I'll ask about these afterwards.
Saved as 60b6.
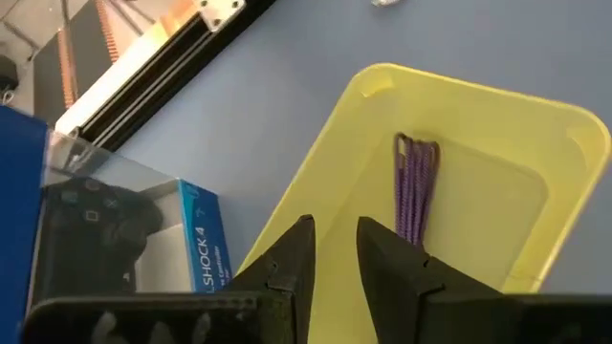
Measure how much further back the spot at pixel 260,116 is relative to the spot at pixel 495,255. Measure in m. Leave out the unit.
0.104
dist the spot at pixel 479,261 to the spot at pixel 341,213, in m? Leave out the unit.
0.083
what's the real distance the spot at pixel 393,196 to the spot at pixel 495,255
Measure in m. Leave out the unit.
0.063
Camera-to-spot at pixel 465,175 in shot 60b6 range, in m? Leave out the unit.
0.182
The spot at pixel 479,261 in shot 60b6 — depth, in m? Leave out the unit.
0.164
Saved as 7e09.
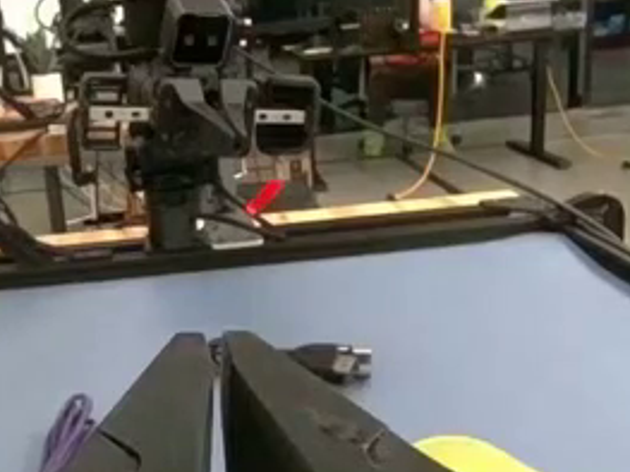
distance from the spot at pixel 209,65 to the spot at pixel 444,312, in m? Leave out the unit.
0.261
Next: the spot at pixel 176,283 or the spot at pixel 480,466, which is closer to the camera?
spot at pixel 480,466
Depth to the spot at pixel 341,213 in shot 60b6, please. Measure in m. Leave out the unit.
0.206
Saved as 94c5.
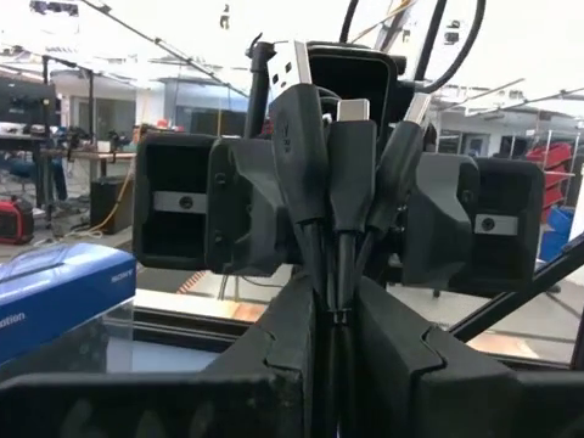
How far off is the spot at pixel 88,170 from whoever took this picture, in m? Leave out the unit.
4.716
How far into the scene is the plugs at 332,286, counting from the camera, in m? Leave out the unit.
0.094
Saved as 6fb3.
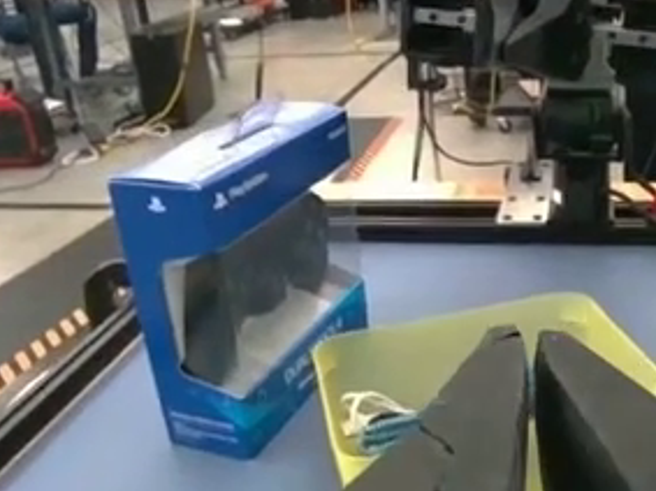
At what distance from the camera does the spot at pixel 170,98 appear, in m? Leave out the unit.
4.816
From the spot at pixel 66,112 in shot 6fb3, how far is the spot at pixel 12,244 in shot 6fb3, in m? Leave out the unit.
1.517
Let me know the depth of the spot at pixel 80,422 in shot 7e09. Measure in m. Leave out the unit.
0.471
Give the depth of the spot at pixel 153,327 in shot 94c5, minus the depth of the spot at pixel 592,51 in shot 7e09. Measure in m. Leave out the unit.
-4.503
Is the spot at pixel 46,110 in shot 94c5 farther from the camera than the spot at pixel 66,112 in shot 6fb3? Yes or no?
no
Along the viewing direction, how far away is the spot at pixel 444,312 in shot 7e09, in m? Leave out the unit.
0.630
